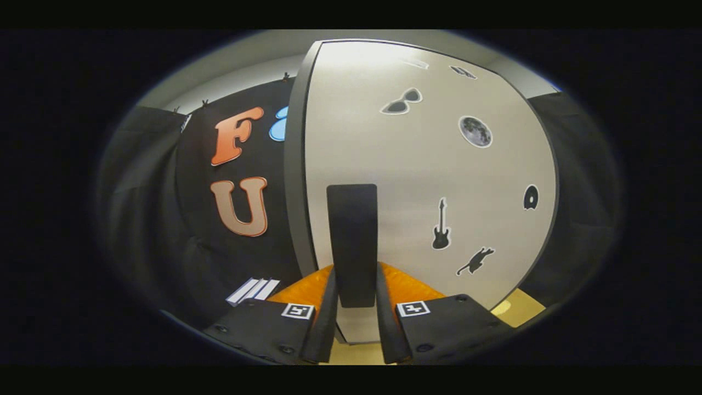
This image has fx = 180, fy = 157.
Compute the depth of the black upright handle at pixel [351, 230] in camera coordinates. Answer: Somewhere near 123 millimeters.
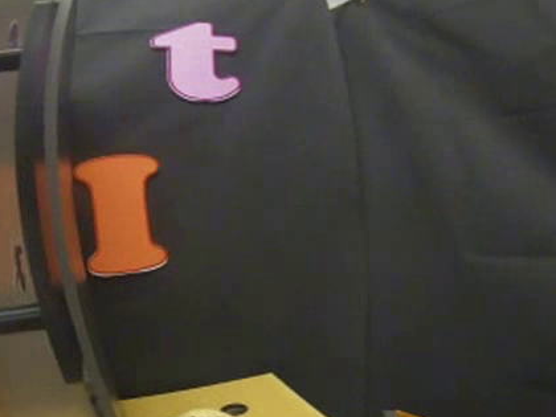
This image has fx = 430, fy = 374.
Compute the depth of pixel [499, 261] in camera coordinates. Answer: Somewhere near 895 millimeters.
